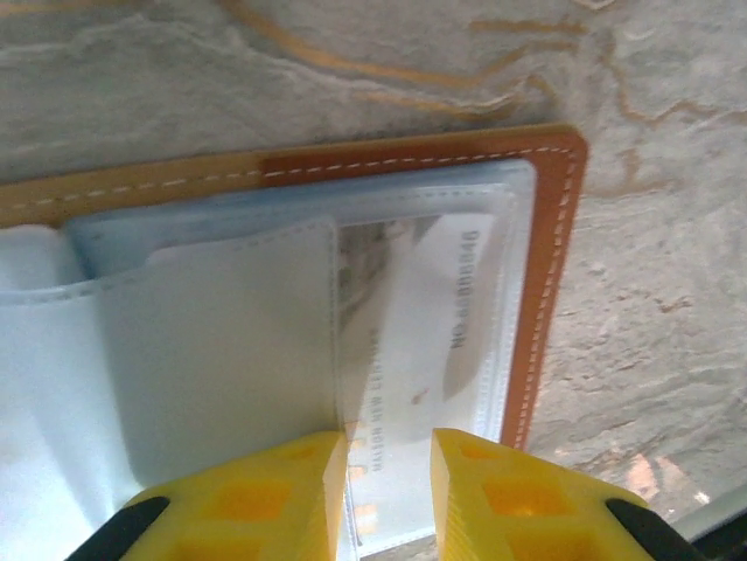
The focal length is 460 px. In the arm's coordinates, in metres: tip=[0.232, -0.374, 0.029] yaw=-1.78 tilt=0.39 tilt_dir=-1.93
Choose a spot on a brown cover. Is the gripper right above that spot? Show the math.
Brown cover: at (50, 201)
Spot straight below the gripper: (382, 447)
Error right in the picture ≈ -0.044 m
Error up in the picture ≈ 0.055 m
Picture right, in the arm's axes = (cos(yaw), sin(yaw)) = (cos(-1.78), sin(-1.78)) = (-0.208, -0.978)
Picture up, in the arm's axes = (-sin(yaw), cos(yaw)) = (0.978, -0.208)
Move = error right × picture right + error up × picture up = -0.044 × (-0.208, -0.978) + 0.055 × (0.978, -0.208) = (0.063, 0.032) m
Goal = tip + move = (0.232, -0.374) + (0.063, 0.032) = (0.295, -0.342) m
Length of the move = √(0.063² + 0.032²) = 0.071 m
Lined up (within 0.02 m)? 0.071 ≥ 0.02, so no
